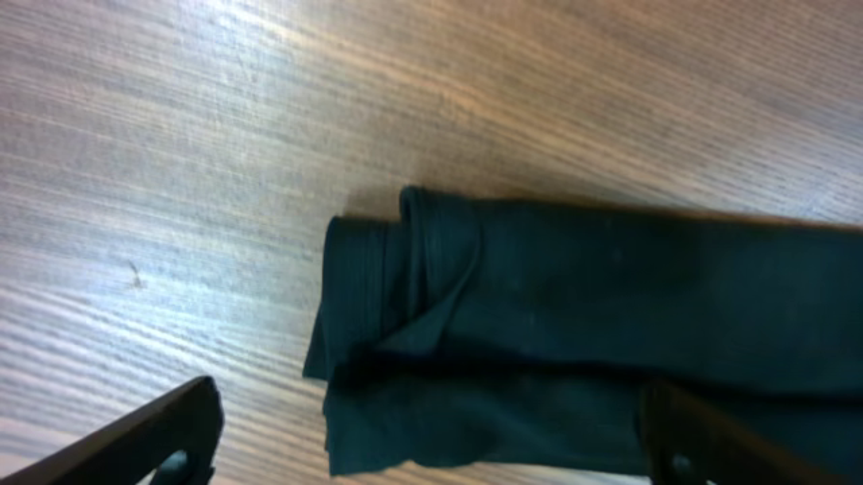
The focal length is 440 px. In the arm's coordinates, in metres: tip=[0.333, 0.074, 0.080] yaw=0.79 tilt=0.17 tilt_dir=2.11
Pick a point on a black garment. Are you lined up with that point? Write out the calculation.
Black garment: at (510, 307)
Where the gripper would land: (421, 266)
Error right in the image ~ 0.037 m
Error up in the image ~ -0.019 m
Image right, in the arm's axes = (cos(yaw), sin(yaw)) = (cos(0.79), sin(0.79)) = (0.704, 0.710)
Image up, in the arm's axes = (-sin(yaw), cos(yaw)) = (-0.710, 0.704)
Move = error right * image right + error up * image up = 0.037 * (0.704, 0.710) + (-0.019) * (-0.710, 0.704) = (0.040, 0.013) m
New position = tip + move = (0.333, 0.074) + (0.040, 0.013) = (0.373, 0.087) m
Distance to move = sqrt(0.040**2 + 0.013**2) = 0.042 m
Lined up (within 0.02 m)? 0.042 >= 0.02, so no
